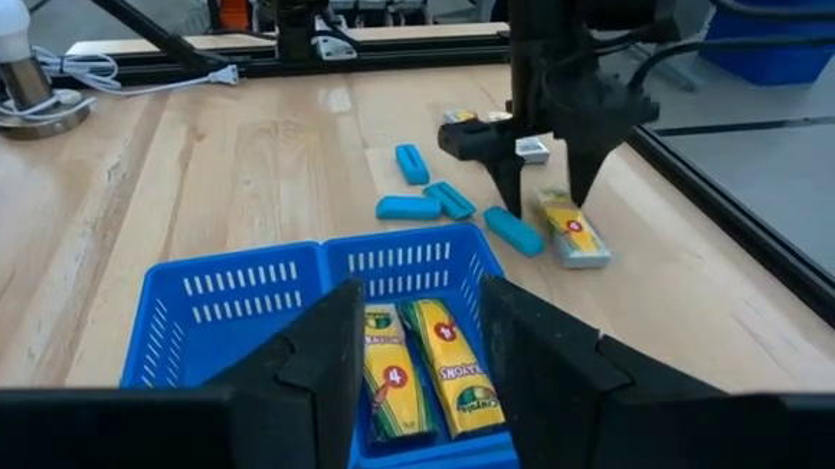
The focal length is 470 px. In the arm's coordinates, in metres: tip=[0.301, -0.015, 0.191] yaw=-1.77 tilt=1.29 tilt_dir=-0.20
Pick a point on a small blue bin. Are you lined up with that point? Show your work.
Small blue bin: at (222, 299)
Where the gripper would land if it went straight down: below the picture
Gap right in the picture ≈ -0.119 m
Gap up in the picture ≈ 0.150 m
Picture right, in the arm's axes = (cos(yaw), sin(yaw)) = (cos(-1.77), sin(-1.77)) = (-0.198, -0.980)
Picture up, in the arm's axes = (-sin(yaw), cos(yaw)) = (0.980, -0.198)
Move = gap right × picture right + gap up × picture up = -0.119 × (-0.198, -0.980) + 0.150 × (0.980, -0.198) = (0.171, 0.087) m
Goal = tip + move = (0.301, -0.015) + (0.171, 0.087) = (0.472, 0.072) m
Distance to move = √(0.171² + 0.087²) = 0.192 m
Lined up (within 0.02 m)? 0.192 ≥ 0.02, so no
